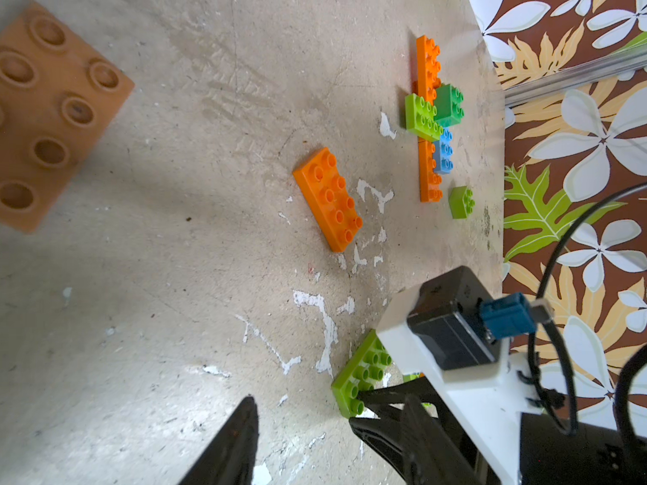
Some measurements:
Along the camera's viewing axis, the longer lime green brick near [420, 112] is 288 millimetres out.
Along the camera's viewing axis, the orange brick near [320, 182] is 190 millimetres out.
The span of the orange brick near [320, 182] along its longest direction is 61 millimetres.
